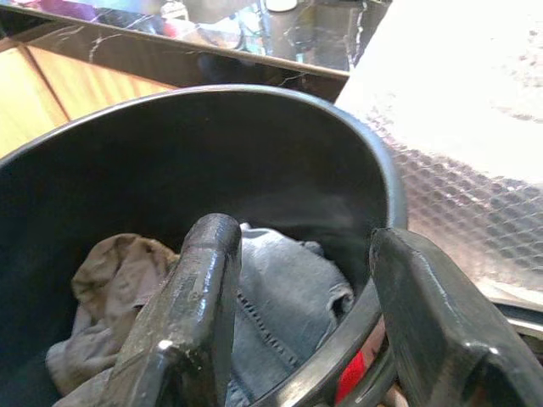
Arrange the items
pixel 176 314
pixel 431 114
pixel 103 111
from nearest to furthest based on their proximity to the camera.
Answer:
pixel 176 314 < pixel 431 114 < pixel 103 111

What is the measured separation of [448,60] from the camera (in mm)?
225

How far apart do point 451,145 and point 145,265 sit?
0.945 feet

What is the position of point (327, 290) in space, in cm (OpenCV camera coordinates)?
(4.0, 7.5, 29.8)

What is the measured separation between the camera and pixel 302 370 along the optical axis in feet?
0.374

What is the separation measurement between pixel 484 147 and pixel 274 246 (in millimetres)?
211

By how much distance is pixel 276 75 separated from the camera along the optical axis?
49.8 centimetres

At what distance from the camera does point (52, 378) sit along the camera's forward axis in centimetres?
29.7

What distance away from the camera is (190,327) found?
0.058 m

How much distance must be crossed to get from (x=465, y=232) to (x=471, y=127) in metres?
0.074

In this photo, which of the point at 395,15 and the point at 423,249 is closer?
the point at 423,249

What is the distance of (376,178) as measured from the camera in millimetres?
206

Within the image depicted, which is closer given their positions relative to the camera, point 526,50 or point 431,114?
point 526,50

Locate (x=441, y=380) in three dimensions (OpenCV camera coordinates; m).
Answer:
(0.028, 0.032, 0.062)

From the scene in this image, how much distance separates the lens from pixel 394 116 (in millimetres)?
261

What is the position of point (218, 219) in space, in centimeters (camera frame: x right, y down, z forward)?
(-1.7, 0.4, 9.2)

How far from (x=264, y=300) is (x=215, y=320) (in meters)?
0.280

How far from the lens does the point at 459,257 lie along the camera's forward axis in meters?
0.261

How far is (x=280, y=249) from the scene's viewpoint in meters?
0.353

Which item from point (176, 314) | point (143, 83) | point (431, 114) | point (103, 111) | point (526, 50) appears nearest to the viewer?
point (176, 314)

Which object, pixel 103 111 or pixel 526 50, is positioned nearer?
pixel 526 50

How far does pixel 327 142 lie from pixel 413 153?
0.066 metres

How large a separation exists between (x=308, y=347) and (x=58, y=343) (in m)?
0.222
